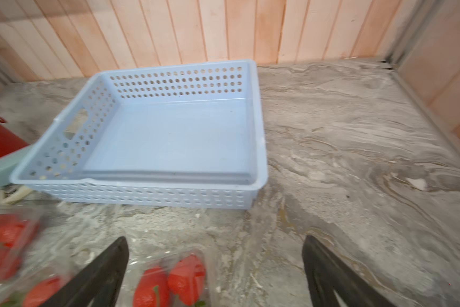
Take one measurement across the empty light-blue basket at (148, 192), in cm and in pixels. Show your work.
Actual size ≈ 35.6 cm
Edge pixels: (29, 151), (264, 132)
Apparent size = sqrt((264 - 29)^2 + (151 - 132)^2) = 236 px
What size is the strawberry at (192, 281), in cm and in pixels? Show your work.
Actual size ≈ 4.1 cm
Edge pixels: (175, 265), (203, 291)
Apparent size = sqrt((203 - 175)^2 + (291 - 265)^2) = 38 px
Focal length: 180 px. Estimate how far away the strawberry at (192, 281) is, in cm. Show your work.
Distance from the camera = focal length * actual size / apparent size = 180 * 4.1 / 38 = 19.4 cm
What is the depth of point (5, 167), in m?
0.299
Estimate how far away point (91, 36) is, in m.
0.515
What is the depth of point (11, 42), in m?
0.561
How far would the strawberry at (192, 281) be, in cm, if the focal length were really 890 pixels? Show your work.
Distance from the camera = focal length * actual size / apparent size = 890 * 4.1 / 38 = 96.0 cm
